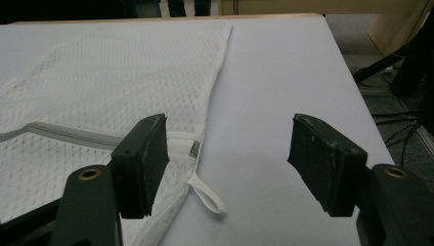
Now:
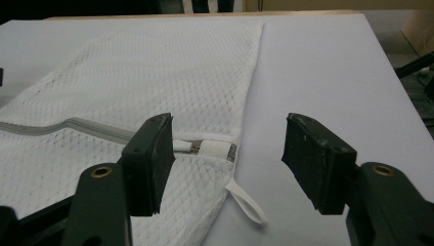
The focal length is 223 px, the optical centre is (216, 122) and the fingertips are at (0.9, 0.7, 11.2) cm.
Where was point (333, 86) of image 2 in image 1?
[294, 85]
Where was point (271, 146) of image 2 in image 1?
[234, 141]
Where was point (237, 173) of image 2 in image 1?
[200, 168]
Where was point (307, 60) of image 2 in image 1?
[272, 61]
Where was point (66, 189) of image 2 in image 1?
[26, 194]
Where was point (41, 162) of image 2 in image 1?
[0, 168]
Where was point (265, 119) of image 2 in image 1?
[229, 116]
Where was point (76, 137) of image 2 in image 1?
[37, 142]
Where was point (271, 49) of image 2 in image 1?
[238, 51]
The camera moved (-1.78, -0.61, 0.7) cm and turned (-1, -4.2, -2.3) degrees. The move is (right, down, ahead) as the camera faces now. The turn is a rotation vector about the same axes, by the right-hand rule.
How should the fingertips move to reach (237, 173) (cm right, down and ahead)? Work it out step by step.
Same point in image 1: (200, 168)
Lens distortion: small
Corrected for the turn = (200, 168) rotated by (1, 4.2, 2.3) degrees = (215, 163)
Shift in x = 215 − 237 = -22 px
Pixels from centre = 215 − 216 = -1 px
Depth = (focal length × move right − pixels from centre × move ahead) / shift = (223 × (-1.78) − (-1) × 0.7) / (-22) = (-396.94 − (-0.7)) / (-22) = -396.24 / (-22) = 18.0 cm
Right of the camera = (x − centre x) × depth / focal length = (237 − 216) × 18.0 / 223 = 1.7 cm
Down from the camera = (y − centre y) × depth / focal length = (173 − 122) × 18.0 / 223 = 4.1 cm
From the fingertips = (right, down, depth) − fingertips = (1.7, 4.1, 18.0) − (0.9, 0.7, 11.2) = (0.8, 3.4, 6.8) cm
Between the fingers? no
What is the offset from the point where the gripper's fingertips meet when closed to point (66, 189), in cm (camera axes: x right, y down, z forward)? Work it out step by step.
Same point in image 1: (26, 194)
Lens distortion: small
Corrected for the turn = (26, 194) rotated by (1, 4.2, 2.3) degrees = (51, 179)
Shift in x = 51 − 66 = -15 px
Pixels from centre = 51 − 216 = -165 px
Depth = (focal length × move right − pixels from centre × move ahead) / shift = (223 × (-1.78) − (-165) × 0.7) / (-15) = (-396.94 − (-115.5)) / (-15) = -281.44 / (-15) = 18.8 cm
Right of the camera ≈ -12.8 cm
Down from the camera ≈ 5.7 cm
From the fingertips = (right, down, depth) − fingertips = (-12.8, 5.7, 18.8) − (0.9, 0.7, 11.2) = (-13.7, 5.0, 7.6) cm
Between the fingers? no
